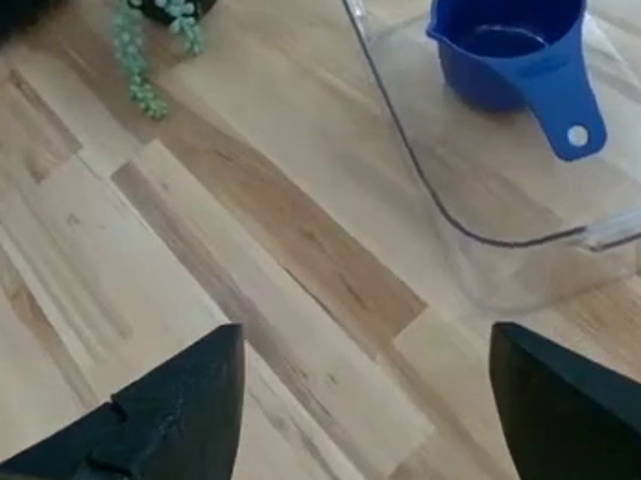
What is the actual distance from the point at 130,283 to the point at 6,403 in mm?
103

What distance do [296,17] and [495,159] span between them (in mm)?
198

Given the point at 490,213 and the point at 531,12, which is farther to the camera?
the point at 531,12

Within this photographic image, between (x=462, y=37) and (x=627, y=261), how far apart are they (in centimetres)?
18.4

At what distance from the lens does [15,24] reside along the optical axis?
1.736ft

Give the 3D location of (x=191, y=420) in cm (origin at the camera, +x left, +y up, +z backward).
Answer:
(1.6, -2.2, -7.3)

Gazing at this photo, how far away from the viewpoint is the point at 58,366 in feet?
1.208

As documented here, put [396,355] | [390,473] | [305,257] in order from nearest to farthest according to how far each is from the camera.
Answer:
[390,473]
[396,355]
[305,257]

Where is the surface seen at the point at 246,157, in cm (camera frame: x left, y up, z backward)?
(5.0, 5.6, -40.9)

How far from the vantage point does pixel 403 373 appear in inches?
12.59

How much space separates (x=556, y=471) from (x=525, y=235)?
0.273 metres

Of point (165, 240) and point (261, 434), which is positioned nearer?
point (261, 434)

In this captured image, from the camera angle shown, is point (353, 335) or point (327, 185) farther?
point (327, 185)

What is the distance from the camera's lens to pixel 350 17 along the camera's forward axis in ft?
1.470

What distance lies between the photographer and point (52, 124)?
467mm

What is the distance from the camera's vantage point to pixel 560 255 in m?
0.330

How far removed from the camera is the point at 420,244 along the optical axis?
0.351 metres

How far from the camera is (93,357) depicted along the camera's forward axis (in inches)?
14.38

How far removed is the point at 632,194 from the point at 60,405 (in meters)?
0.354

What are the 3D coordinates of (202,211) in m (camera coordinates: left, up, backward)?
(0.078, 0.019, -0.397)

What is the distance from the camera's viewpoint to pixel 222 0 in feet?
1.601

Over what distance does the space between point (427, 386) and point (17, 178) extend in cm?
33.7

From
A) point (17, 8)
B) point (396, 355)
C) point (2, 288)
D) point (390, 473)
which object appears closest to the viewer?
point (390, 473)
